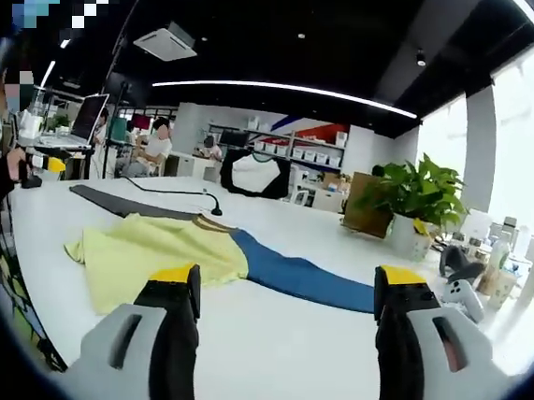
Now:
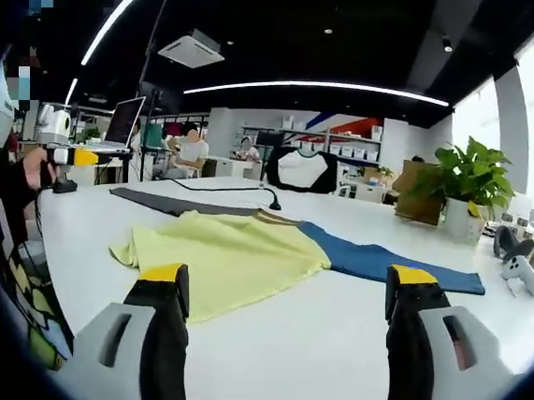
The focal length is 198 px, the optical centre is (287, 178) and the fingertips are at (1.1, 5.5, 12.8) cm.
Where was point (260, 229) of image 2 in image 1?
[191, 235]
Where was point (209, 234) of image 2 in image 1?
[146, 237]
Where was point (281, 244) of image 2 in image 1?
[208, 251]
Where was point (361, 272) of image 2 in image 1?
[276, 284]
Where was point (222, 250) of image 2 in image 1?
[155, 253]
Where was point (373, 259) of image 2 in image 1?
[296, 272]
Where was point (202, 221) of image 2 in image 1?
[142, 223]
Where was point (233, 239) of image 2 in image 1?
[166, 244]
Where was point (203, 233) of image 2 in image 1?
[141, 236]
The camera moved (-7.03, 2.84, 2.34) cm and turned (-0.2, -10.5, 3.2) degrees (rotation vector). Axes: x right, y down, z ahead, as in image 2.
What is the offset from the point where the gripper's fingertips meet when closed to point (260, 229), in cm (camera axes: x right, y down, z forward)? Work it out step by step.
In image 1: (191, 235)
Lens distortion: too large to triangulate
Depth by eye ≈ 37.2 cm
Right of the camera ≈ -5.3 cm
Down from the camera ≈ 9.8 cm
From the fingertips = (right, down, depth) - fingertips = (-5.3, 9.8, 37.2) - (1.1, 5.5, 12.8) = (-6.4, 4.3, 24.4) cm
If I closed now, would that point be between the fingertips? no
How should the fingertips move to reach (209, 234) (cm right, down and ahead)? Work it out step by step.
In image 1: (146, 237)
Lens distortion: too large to triangulate
Depth by eye ≈ 31.3 cm
Right of the camera ≈ -13.6 cm
Down from the camera ≈ 9.6 cm
From the fingertips = (right, down, depth) - fingertips = (-13.6, 9.6, 31.3) - (1.1, 5.5, 12.8) = (-14.7, 4.1, 18.5) cm
If I closed now, would that point be between the fingertips? no
